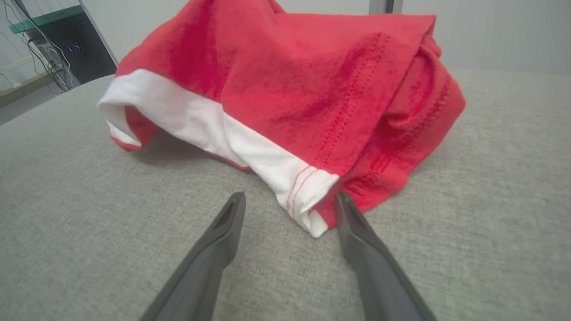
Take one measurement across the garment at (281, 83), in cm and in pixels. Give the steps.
Physical size ≈ 15.4 cm
Opposite edges: (159, 27), (430, 152)
Apparent size = √((430 − 159)² + (152 − 27)²) = 298 px
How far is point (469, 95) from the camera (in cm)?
16.5
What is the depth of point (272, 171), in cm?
10.5
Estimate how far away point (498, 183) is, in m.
0.101
